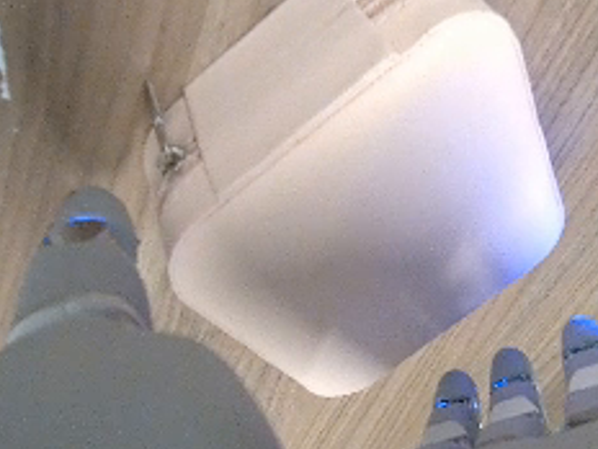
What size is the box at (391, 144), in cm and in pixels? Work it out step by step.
Physical size: about 9.9 cm
Edge pixels: (178, 297), (522, 51)
Size in the image = sqrt((522 - 178)^2 + (297 - 51)^2) = 423 px
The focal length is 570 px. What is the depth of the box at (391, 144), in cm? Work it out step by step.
Distance = focal length * physical size / size in the image = 570 * 9.9 / 423 = 13.3 cm
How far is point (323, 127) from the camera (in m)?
0.131
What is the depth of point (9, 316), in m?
0.190
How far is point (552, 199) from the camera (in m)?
0.169
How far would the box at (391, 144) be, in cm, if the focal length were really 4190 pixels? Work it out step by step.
Distance = focal length * physical size / size in the image = 4190 * 9.9 / 423 = 98.1 cm
